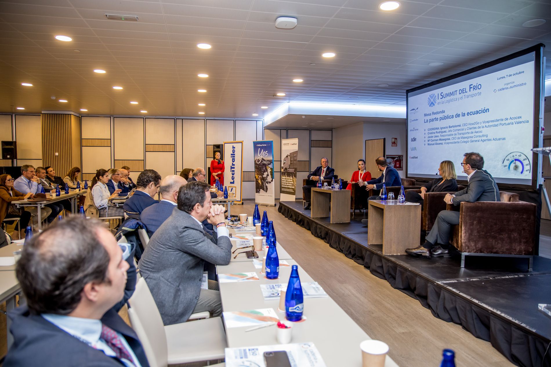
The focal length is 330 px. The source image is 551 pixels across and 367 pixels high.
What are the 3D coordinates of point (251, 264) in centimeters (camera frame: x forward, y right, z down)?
(232, -17, 56)

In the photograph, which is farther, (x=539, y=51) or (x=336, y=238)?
(x=336, y=238)

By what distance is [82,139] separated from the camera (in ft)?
37.4

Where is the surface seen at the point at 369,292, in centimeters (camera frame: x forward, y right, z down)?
(371, 104, 121)

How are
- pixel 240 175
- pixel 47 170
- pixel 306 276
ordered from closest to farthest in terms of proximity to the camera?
pixel 306 276 < pixel 47 170 < pixel 240 175

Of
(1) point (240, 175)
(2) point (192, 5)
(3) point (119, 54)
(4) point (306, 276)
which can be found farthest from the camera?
(1) point (240, 175)

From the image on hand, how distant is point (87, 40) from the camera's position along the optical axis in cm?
441

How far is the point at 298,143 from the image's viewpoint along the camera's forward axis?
41.0ft

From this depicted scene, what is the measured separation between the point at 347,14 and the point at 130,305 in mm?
3621

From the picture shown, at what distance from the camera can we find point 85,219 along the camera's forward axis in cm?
91

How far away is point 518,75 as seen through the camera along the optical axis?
181 inches

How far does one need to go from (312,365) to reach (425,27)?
4.23 metres

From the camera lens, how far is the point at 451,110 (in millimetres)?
5797

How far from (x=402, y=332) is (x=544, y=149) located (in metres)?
1.73

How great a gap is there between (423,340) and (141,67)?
562cm

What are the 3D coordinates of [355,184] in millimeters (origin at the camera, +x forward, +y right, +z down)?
(7715, 1834, 33)

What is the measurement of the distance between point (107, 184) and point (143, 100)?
3.29m

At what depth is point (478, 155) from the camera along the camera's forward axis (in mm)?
4020

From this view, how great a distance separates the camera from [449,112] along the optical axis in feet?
19.2

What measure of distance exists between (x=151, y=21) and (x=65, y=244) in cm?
377

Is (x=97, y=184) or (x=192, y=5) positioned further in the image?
(x=97, y=184)

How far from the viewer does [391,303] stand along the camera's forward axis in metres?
3.42

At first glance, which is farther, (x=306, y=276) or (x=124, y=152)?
(x=124, y=152)
